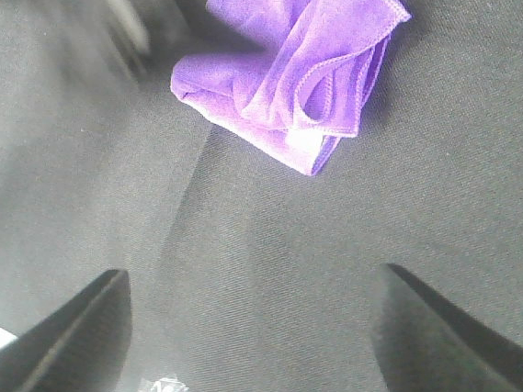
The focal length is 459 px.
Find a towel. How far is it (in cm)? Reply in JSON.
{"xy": [294, 69], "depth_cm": 30.3}
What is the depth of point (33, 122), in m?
0.432
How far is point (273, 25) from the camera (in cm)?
32.8
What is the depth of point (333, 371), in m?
0.339
